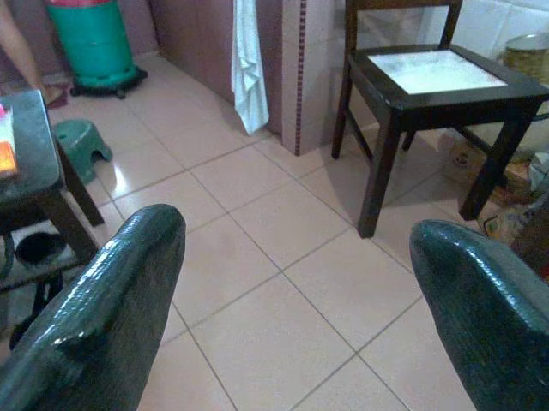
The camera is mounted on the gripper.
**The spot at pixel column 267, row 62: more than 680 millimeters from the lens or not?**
Yes

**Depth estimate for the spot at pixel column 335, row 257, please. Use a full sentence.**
Looking through the camera, the spot at pixel column 335, row 257 is about 962 millimeters away.

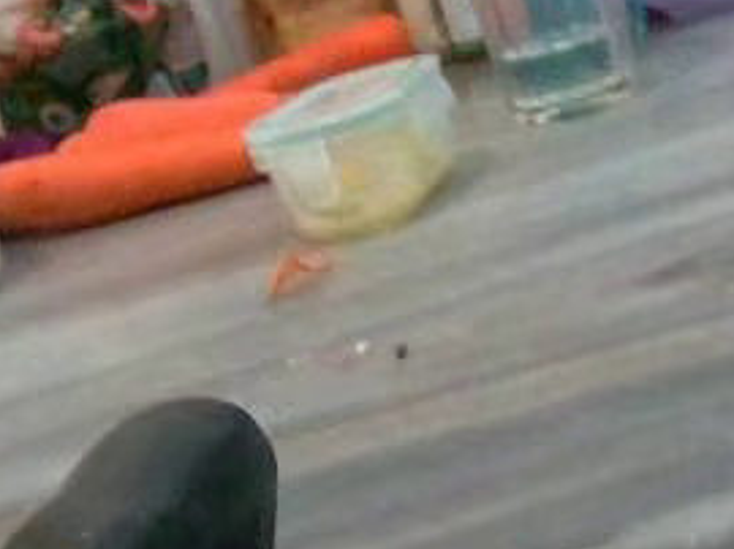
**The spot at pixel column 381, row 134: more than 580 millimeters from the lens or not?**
No

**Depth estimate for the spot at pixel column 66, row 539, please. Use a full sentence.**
Looking through the camera, the spot at pixel column 66, row 539 is about 74 millimeters away.

